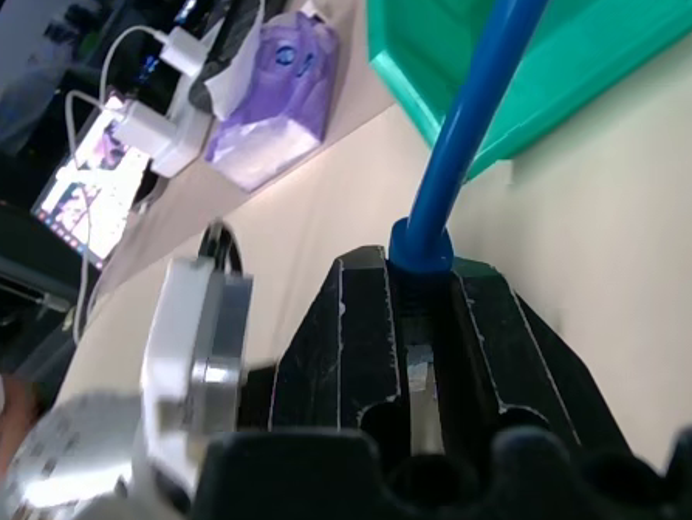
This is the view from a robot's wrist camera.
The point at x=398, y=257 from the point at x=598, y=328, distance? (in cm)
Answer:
Roughly 14 cm.
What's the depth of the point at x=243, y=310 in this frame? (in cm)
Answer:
Approximately 19 cm.
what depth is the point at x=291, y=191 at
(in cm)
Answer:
About 44 cm.
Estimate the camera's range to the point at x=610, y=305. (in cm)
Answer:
Roughly 21 cm from the viewpoint.
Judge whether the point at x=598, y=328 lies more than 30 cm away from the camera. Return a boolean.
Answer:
False
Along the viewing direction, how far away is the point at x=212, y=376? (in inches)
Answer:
Close to 7 in.
